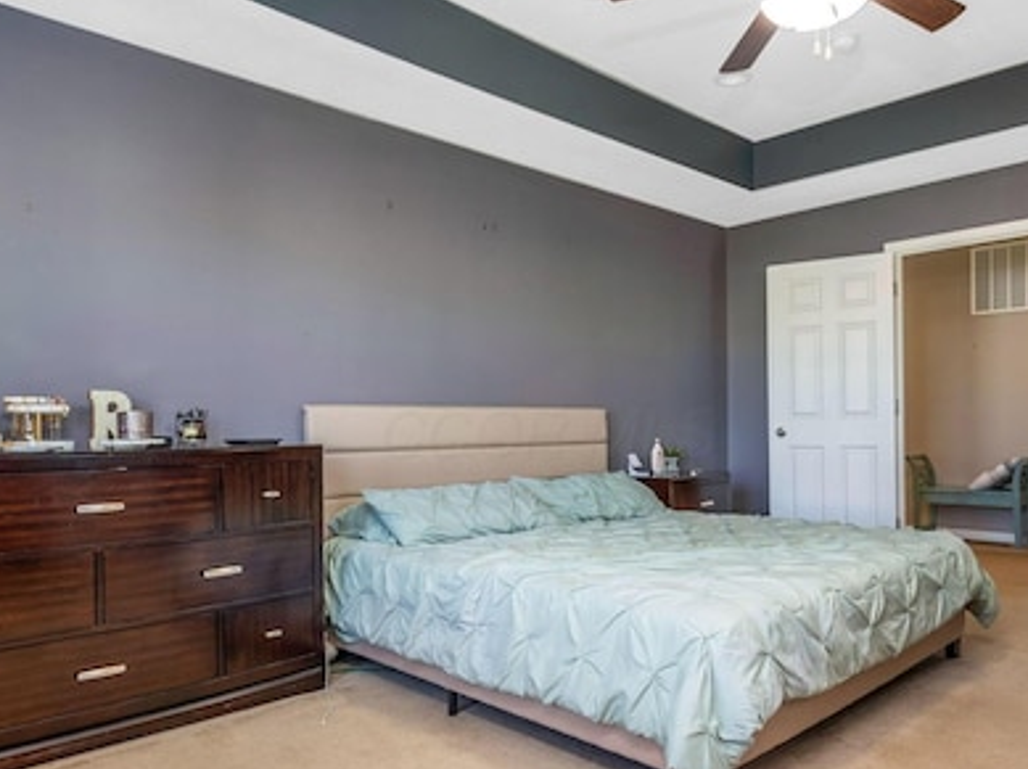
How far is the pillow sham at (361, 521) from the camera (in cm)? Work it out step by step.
Edges: (329, 527), (393, 536)
True size ≈ 30.6 cm
Size in the image = √((393 - 329)² + (536 - 527)²) = 65 px
Focal length ≈ 790 px
Distance = focal length · true size / size in the image = 790 · 30.6 / 65 = 371.9 cm
